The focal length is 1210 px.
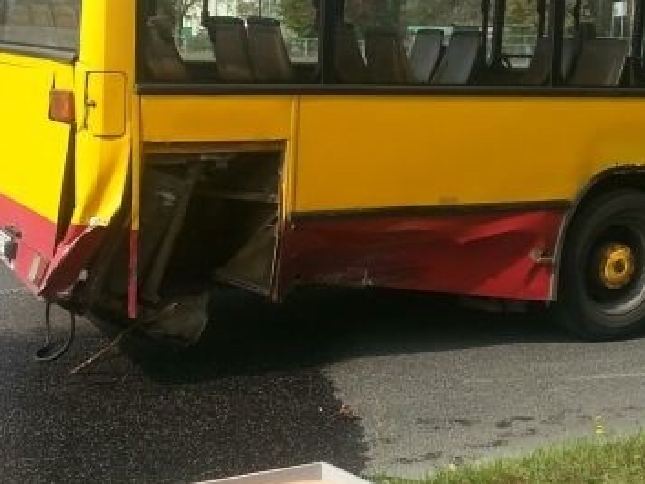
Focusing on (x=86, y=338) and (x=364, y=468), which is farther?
(x=86, y=338)

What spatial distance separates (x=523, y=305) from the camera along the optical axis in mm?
7639

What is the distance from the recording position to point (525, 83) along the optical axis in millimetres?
7196

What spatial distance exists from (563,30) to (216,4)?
7.22 feet

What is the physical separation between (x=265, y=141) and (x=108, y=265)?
1.05 m

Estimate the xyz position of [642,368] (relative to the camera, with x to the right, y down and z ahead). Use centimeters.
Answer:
(189, 74, 726)

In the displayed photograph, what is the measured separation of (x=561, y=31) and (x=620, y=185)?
3.59 ft

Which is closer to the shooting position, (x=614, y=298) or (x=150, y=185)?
(x=150, y=185)

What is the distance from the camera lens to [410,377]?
6940 mm

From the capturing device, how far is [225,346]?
24.4 ft

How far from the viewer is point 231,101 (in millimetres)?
6227

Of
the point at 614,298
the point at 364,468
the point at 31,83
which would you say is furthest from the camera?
the point at 614,298

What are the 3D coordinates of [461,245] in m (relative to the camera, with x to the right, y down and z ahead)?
(0.81, 0.02, 7.10)

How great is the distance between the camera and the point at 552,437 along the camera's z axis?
19.3 ft

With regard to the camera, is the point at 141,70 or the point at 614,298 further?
the point at 614,298

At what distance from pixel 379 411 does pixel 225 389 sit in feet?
2.83

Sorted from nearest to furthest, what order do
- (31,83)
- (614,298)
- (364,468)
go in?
(364,468), (31,83), (614,298)

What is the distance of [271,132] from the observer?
251 inches

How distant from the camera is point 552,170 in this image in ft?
24.1

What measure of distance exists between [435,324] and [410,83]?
6.52ft

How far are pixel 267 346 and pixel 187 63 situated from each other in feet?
6.82

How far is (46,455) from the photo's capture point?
17.8ft

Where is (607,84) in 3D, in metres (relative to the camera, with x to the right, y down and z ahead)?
(1.76, -0.97, 7.51)
